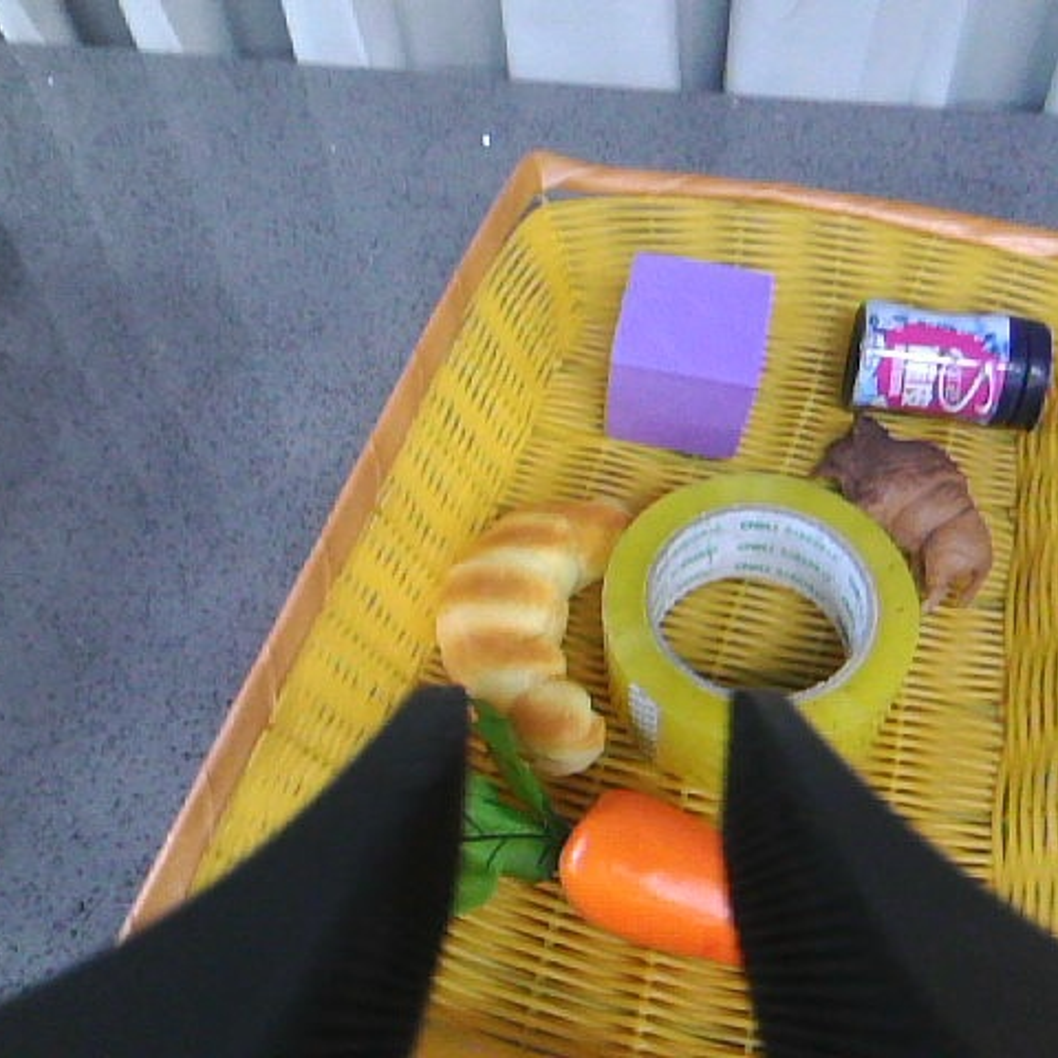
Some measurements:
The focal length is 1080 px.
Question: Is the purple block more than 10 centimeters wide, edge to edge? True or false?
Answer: false

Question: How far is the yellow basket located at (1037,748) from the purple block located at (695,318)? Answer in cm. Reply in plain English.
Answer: The estimated distance from the purple block located at (695,318) to the yellow basket located at (1037,748) is 20.7 centimeters.

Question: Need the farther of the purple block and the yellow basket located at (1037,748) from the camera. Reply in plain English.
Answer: Given the purple block and the yellow basket located at (1037,748), the farther one from the lens is the purple block.

